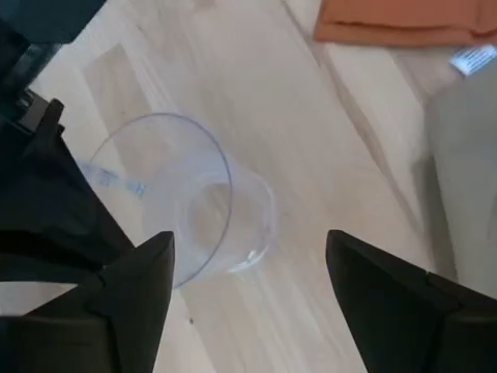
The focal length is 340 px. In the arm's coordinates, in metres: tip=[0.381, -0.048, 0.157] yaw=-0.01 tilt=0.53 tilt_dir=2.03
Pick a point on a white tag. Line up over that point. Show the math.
White tag: pixel (470, 58)
Spot straight below the gripper: (288, 237)
Offset right in the image ~ 0.132 m
Offset up in the image ~ 0.124 m
Image right, in the arm's axes = (cos(yaw), sin(yaw)) = (cos(-0.01), sin(-0.01)) = (1.000, -0.010)
Image up, in the arm's axes = (-sin(yaw), cos(yaw)) = (0.010, 1.000)
Move = offset right * image right + offset up * image up = 0.132 * (1.000, -0.010) + 0.124 * (0.010, 1.000) = (0.133, 0.123) m
Target = tip + move = (0.381, -0.048) + (0.133, 0.123) = (0.514, 0.075) m
Length of the move = sqrt(0.133**2 + 0.123**2) = 0.181 m
Lined up before the move (within 0.02 m)? 0.181 >= 0.02, so no
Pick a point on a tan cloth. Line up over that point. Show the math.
Tan cloth: pixel (382, 22)
Spot straight below the gripper: (288, 237)
Offset right in the image ~ 0.075 m
Offset up in the image ~ 0.157 m
Image right, in the arm's axes = (cos(yaw), sin(yaw)) = (cos(-0.01), sin(-0.01)) = (1.000, -0.010)
Image up, in the arm's axes = (-sin(yaw), cos(yaw)) = (0.010, 1.000)
Move = offset right * image right + offset up * image up = 0.075 * (1.000, -0.010) + 0.157 * (0.010, 1.000) = (0.077, 0.156) m
Target = tip + move = (0.381, -0.048) + (0.077, 0.156) = (0.458, 0.108) m
Length of the move = sqrt(0.077**2 + 0.156**2) = 0.174 m
Lined up before the move (within 0.02 m)? 0.174 >= 0.02, so no
